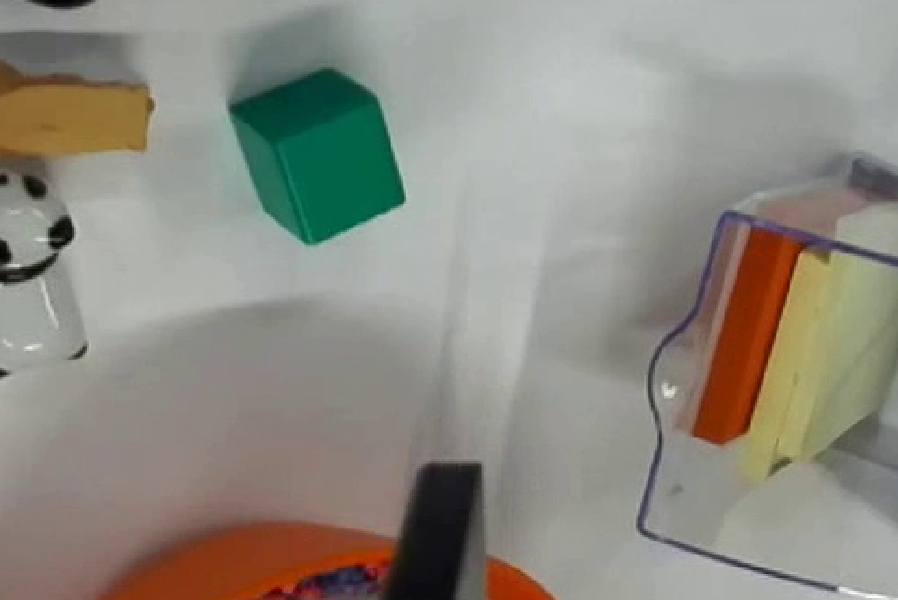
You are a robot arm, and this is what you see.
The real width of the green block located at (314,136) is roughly 1.4 inches.
